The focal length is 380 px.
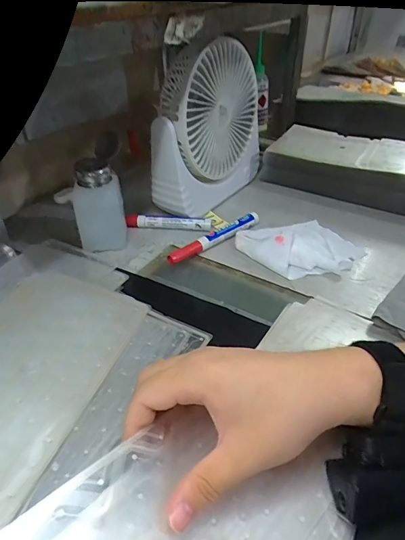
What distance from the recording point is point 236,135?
54.1 cm

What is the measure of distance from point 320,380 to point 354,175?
386 mm

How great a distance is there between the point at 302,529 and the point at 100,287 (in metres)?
0.268

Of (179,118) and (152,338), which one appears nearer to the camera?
(152,338)

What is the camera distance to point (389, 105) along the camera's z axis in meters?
0.655

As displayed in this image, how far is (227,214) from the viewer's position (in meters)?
0.542

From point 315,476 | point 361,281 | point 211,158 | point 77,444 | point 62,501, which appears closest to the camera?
point 62,501

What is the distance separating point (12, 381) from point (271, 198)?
1.387 ft

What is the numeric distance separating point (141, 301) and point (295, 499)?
22.0 cm

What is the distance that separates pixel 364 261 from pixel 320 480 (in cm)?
27.6

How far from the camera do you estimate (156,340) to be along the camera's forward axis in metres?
0.352

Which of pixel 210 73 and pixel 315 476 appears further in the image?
pixel 210 73

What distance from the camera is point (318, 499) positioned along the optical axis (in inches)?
9.35

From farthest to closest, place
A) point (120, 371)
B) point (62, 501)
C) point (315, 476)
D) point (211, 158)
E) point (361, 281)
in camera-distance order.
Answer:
point (211, 158), point (361, 281), point (120, 371), point (315, 476), point (62, 501)

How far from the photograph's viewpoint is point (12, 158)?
0.576m

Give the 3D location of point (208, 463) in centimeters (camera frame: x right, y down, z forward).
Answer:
(0.3, 11.1, 22.1)

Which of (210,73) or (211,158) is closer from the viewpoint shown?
(210,73)

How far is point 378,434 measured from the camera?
0.730ft

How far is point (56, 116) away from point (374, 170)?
48.5 centimetres

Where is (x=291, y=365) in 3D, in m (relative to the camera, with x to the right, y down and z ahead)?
(0.055, 0.058, 0.236)

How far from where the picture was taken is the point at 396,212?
20.90 inches

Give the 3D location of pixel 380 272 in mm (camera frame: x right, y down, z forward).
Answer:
(202, 3, 434)

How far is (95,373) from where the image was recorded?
1.043 ft
